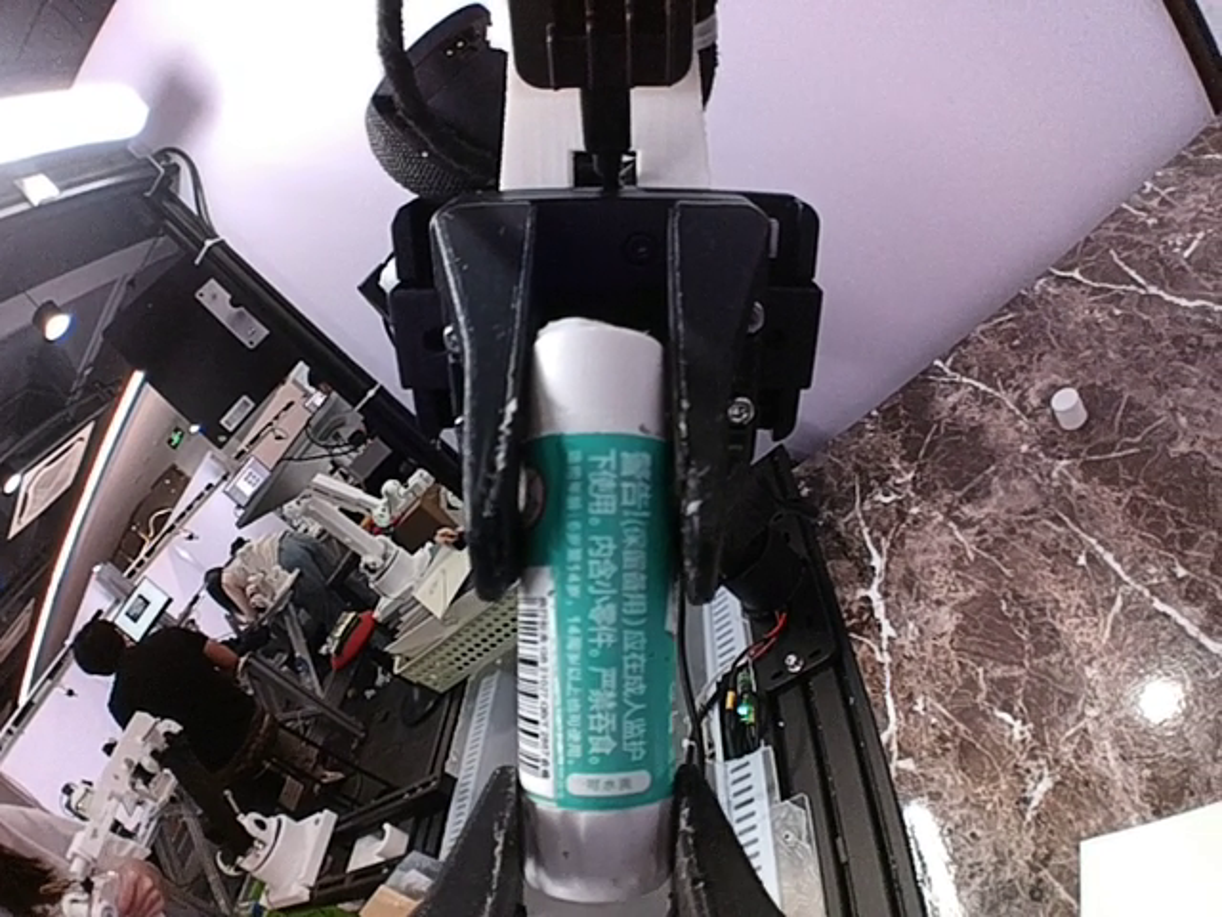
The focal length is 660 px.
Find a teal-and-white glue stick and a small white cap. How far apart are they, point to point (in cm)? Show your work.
Teal-and-white glue stick: pixel (596, 639), depth ≈ 8.3 cm
Small white cap: pixel (1066, 402), depth ≈ 40.0 cm
Offset across the image ≈ 35.9 cm
Depth offset = 40.0 - 8.3 = 31.7 cm
Distance = √(offset across the image² + depth offset²) = √(35.9² + 31.7²) = 47.9 cm
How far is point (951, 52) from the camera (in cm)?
48.8
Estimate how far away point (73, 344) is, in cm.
340.4
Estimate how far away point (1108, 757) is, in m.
0.244
